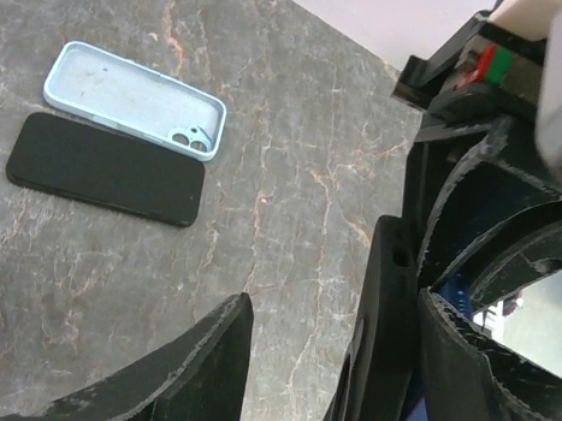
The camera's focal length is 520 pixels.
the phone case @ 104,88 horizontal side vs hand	left
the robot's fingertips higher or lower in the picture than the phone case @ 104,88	lower
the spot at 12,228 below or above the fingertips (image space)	above
